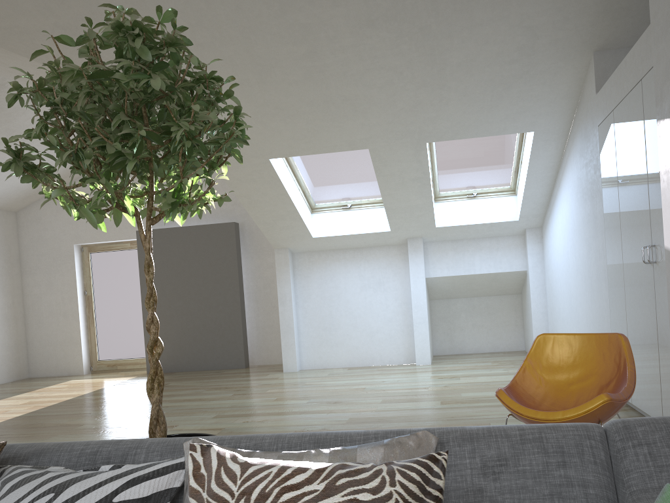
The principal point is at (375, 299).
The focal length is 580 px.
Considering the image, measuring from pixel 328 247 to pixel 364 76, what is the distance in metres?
3.39

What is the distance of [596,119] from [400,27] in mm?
1758

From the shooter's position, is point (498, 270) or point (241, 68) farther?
point (498, 270)

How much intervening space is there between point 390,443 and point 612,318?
385cm

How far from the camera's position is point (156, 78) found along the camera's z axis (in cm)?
164

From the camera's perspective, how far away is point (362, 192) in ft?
24.4

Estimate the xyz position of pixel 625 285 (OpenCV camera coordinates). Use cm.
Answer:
(184, -10, 428)

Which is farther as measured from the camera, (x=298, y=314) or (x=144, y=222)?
(x=144, y=222)

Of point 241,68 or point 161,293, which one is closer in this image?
point 241,68

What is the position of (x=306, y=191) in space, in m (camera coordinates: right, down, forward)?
(-0.87, -1.36, 7.34)

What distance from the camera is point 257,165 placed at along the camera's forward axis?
6138 mm

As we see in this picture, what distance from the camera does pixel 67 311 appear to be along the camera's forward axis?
31.5 feet

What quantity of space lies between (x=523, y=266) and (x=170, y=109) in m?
6.56

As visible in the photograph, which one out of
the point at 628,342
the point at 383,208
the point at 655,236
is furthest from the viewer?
the point at 383,208

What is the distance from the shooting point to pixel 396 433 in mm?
1465

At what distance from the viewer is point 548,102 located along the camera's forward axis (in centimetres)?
528

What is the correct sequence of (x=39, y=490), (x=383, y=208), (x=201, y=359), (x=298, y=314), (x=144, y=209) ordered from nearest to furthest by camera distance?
(x=39, y=490) → (x=144, y=209) → (x=383, y=208) → (x=298, y=314) → (x=201, y=359)

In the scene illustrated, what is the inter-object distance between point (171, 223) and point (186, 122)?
811 centimetres

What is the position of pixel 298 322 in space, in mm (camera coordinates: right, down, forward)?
(-1091, 322, 8211)

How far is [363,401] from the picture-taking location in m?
5.55

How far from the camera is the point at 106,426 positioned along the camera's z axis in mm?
5202

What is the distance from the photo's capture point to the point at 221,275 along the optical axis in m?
8.90

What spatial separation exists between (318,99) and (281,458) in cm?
443
